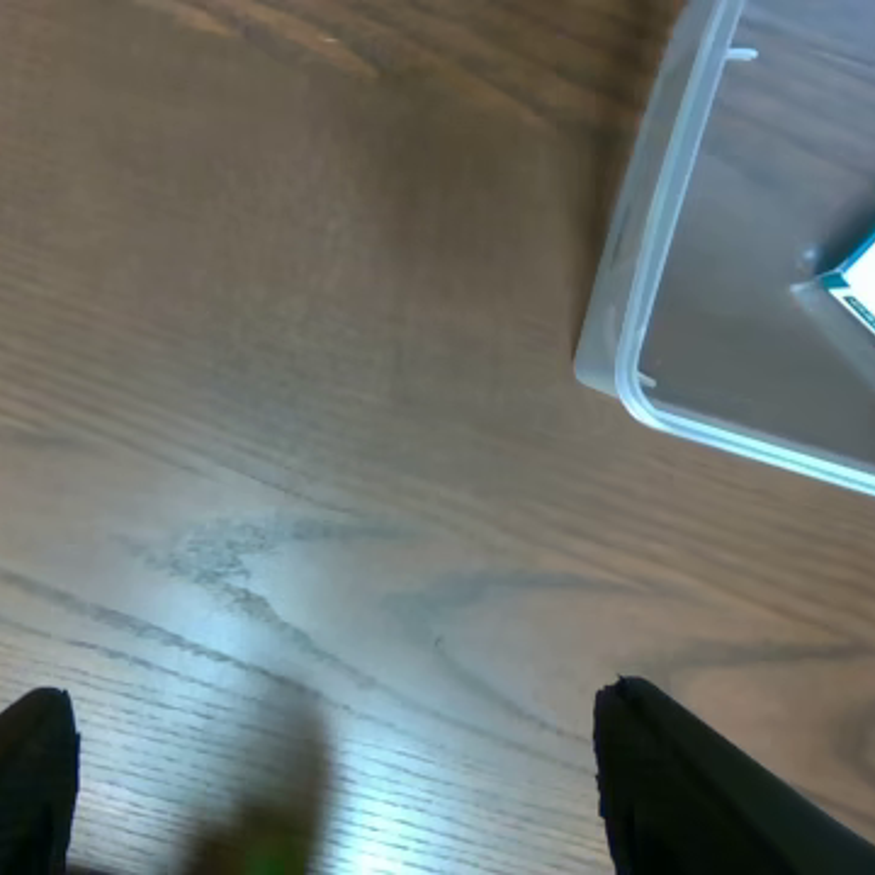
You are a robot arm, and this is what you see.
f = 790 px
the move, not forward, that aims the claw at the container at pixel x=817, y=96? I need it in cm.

Jog 19.0 cm to the right and 5.7 cm up.

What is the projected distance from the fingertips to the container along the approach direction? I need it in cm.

Still 29.1 cm.

